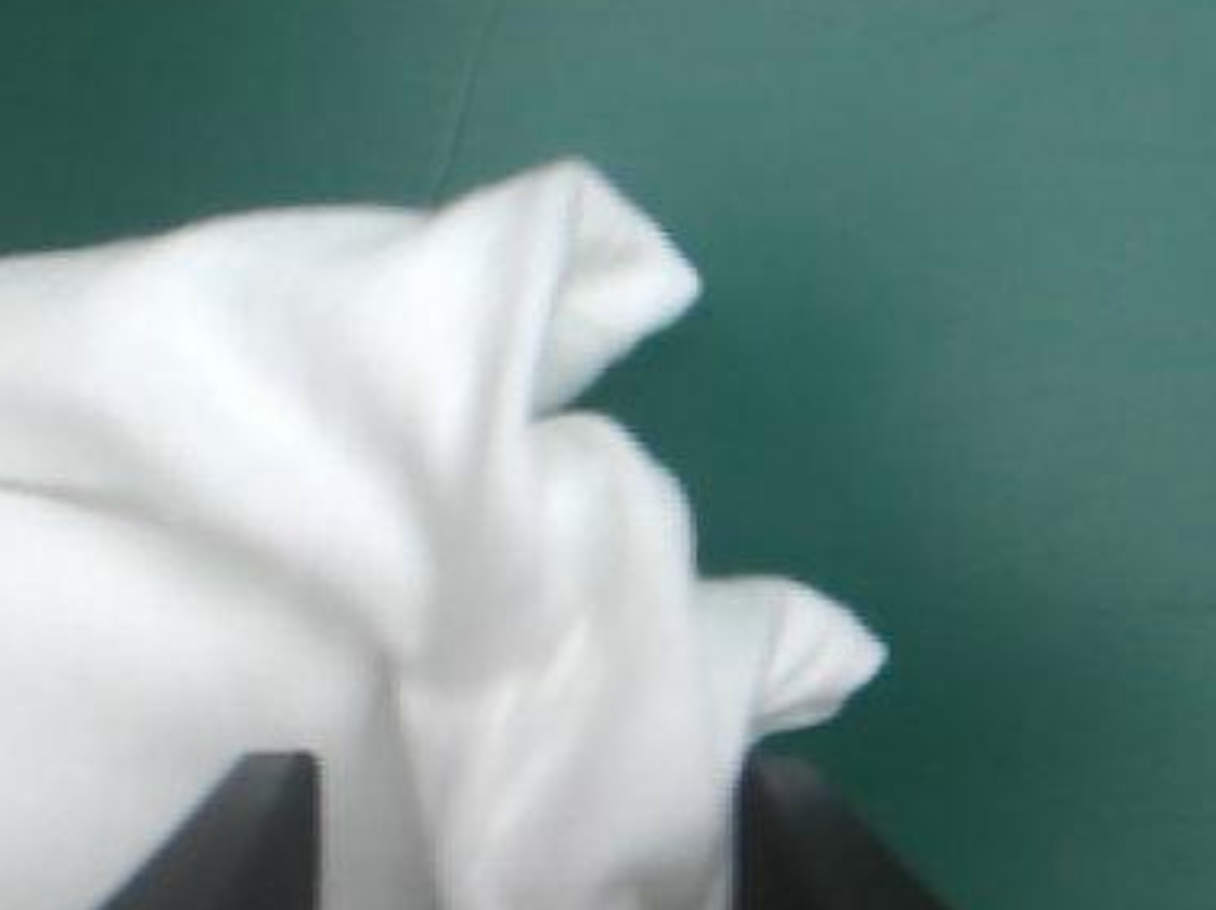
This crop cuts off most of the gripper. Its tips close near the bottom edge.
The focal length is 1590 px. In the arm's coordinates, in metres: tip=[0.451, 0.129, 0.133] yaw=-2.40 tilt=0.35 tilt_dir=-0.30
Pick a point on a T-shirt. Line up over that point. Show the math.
T-shirt: pixel (520, 785)
Spot straight below the gripper: (519, 870)
Gap right in the picture: about 0.000 m
Gap up in the picture: about 0.008 m
Picture right, in the arm's axes = (cos(yaw), sin(yaw)) = (cos(-2.40), sin(-2.40)) = (-0.737, -0.675)
Picture up, in the arm's axes = (-sin(yaw), cos(yaw)) = (0.675, -0.737)
Move = gap right * picture right + gap up * picture up = 0.000 * (-0.737, -0.675) + 0.008 * (0.675, -0.737) = (0.005, -0.006) m
New position = tip + move = (0.451, 0.129) + (0.005, -0.006) = (0.456, 0.123) m
Length of the move = sqrt(0.005^2 + (-0.006)^2) = 0.008 m
Already lined up (within 0.02 m)? 0.008 < 0.02, so yes
